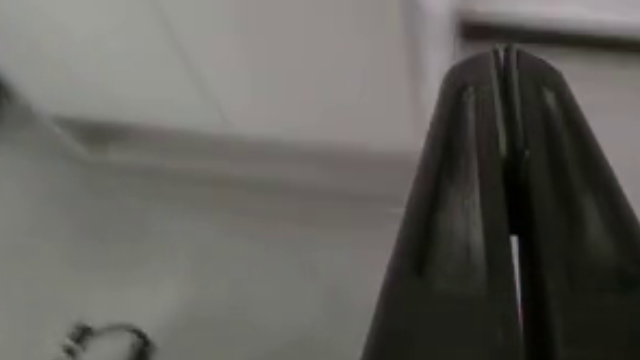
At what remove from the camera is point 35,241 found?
1.111 meters

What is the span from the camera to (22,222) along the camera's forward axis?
3.690ft

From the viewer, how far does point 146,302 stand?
40.47 inches

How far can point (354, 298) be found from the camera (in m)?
0.953

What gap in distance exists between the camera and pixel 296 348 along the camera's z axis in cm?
94.9

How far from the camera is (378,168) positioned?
3.200ft

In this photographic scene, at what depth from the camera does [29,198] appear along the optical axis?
3.714 feet

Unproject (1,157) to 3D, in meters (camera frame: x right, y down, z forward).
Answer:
(-0.464, -0.039, 1.158)

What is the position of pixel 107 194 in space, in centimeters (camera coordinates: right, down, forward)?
(-29.7, 1.7, 109.9)

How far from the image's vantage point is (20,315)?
1076 mm

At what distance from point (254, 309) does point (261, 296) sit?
0.060ft

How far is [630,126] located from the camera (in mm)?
939

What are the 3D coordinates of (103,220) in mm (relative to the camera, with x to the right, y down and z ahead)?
(-299, 53, 1091)

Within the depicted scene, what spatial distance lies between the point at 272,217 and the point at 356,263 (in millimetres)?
138
